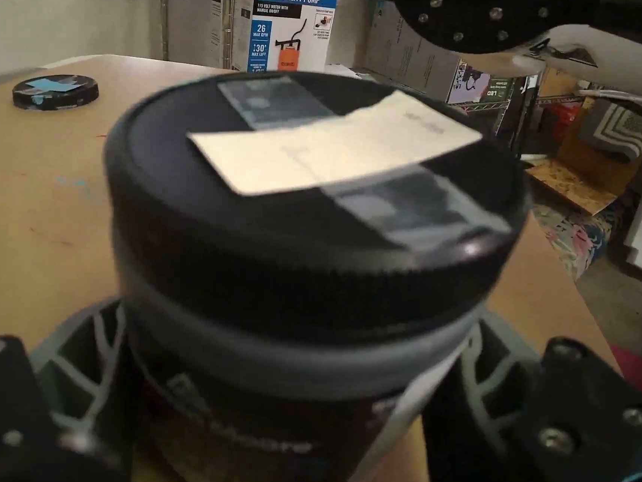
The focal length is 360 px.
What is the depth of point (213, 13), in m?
0.920
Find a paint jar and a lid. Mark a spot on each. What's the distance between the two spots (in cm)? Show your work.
Paint jar: at (299, 323), depth ≈ 4.6 cm
Lid: at (289, 264), depth ≈ 4.2 cm
Difference across the image ≈ 0.9 cm
Depth difference = 4.6 - 4.2 = 0.4 cm
Straight-line distance = sqrt(difference across the image^2 + depth difference^2) = sqrt(0.9^2 + 0.4^2) = 1.0 cm
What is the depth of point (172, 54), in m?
1.044
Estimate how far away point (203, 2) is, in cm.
100.8
